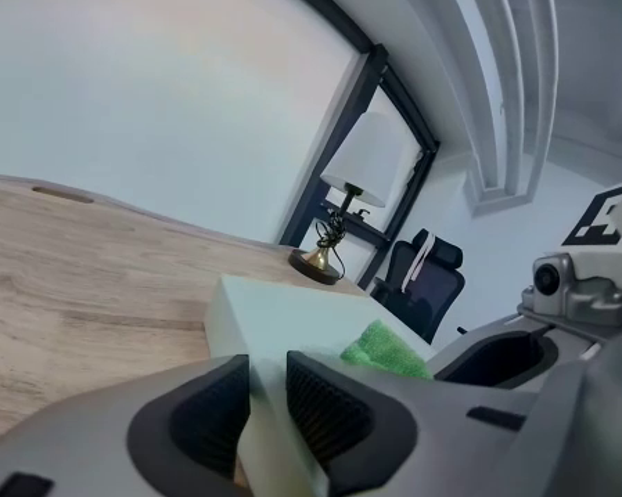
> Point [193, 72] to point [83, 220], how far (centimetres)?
I'd say 65.3 centimetres.
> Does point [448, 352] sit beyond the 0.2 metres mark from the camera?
No
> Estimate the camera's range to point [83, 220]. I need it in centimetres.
Point [83, 220] sits about 18.7 centimetres away.
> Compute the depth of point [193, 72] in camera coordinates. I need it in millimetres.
The depth is 513 millimetres.
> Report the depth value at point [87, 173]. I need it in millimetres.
Roughly 431 millimetres.
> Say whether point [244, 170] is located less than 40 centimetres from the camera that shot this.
No
